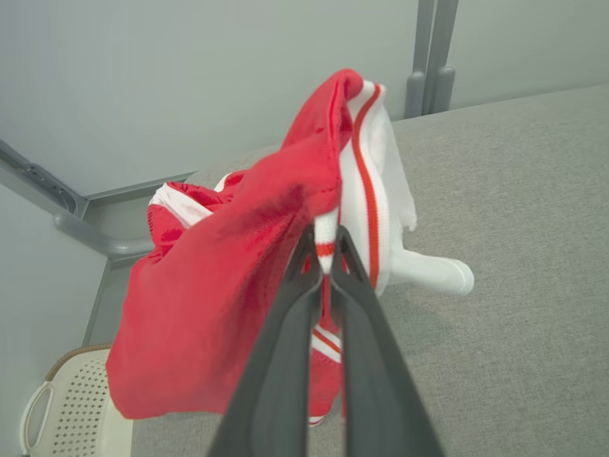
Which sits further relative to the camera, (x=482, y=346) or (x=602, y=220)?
(x=602, y=220)

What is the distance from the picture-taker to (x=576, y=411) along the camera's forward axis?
9.60 inches

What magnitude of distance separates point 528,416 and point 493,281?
117 millimetres

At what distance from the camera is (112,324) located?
0.754 m

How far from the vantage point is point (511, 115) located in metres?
0.420

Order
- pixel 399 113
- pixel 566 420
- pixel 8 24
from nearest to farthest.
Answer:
pixel 566 420
pixel 8 24
pixel 399 113

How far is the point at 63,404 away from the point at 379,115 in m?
0.796

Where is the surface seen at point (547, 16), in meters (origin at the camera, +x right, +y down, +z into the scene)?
(0.491, -0.429, 0.572)

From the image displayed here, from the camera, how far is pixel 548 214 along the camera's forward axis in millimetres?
322

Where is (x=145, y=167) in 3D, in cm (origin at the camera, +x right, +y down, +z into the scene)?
(-43.7, -16.7, 85.3)

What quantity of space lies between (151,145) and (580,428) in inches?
35.64

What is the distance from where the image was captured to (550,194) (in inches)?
13.08

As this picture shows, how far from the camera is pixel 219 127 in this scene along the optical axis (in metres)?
0.757

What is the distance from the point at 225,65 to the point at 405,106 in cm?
43.0

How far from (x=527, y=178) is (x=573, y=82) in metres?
0.607

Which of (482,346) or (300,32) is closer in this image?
(482,346)

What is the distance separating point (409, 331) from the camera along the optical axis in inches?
11.66

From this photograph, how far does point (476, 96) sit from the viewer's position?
0.732 metres

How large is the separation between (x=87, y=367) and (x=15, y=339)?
146mm

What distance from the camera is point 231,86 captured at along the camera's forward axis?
66.7cm

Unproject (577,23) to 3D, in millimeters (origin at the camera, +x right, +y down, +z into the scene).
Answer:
(568, -426, 583)

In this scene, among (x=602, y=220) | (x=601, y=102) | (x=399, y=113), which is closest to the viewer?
(x=602, y=220)

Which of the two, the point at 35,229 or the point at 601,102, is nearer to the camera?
the point at 601,102
